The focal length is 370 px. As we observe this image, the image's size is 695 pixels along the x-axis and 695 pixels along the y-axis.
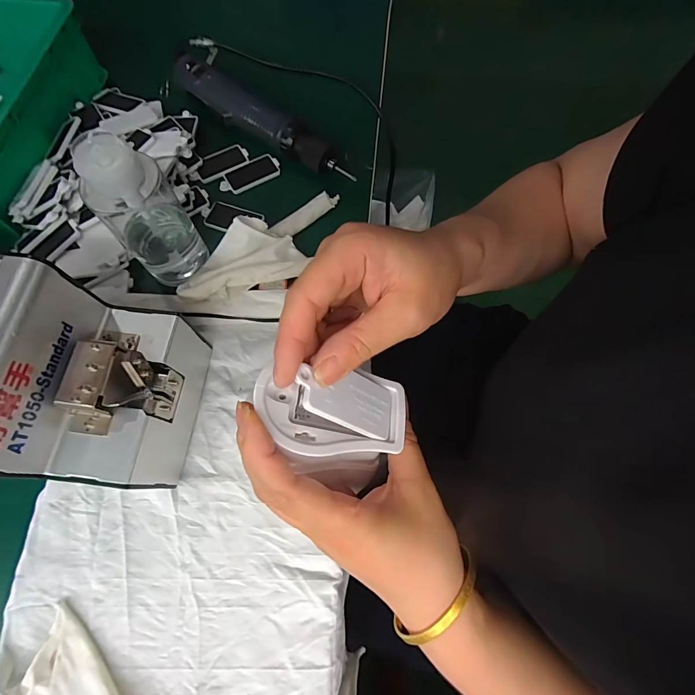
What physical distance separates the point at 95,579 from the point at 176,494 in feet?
0.268

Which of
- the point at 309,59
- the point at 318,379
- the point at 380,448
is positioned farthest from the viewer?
the point at 309,59

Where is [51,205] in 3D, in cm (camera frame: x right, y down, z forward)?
(-29.2, -14.0, 36.6)

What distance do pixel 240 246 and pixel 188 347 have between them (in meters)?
0.109

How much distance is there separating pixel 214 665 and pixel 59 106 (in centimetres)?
57.7

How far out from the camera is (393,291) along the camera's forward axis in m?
0.192

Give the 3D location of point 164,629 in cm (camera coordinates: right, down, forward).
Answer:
(-13.8, 21.2, 27.9)

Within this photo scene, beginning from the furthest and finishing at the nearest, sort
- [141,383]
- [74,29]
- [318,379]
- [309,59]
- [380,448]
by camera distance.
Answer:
[309,59] → [74,29] → [141,383] → [380,448] → [318,379]

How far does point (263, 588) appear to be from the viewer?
0.287m

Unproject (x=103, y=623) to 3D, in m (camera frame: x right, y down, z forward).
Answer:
(-0.183, 0.207, 0.279)

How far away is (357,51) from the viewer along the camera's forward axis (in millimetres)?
653

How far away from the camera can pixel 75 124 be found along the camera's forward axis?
0.415 meters

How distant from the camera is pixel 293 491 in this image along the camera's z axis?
18.2 cm

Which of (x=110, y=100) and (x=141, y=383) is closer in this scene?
(x=141, y=383)

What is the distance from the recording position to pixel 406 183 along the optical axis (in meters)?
0.892

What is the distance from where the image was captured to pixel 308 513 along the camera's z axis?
0.184m

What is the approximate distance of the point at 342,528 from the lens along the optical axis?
0.187 metres

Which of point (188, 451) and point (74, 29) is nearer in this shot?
point (188, 451)

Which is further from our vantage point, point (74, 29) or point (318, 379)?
point (74, 29)

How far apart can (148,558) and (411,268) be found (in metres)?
0.300

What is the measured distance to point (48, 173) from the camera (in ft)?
1.247

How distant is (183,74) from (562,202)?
436 millimetres

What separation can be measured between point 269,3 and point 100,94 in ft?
1.120
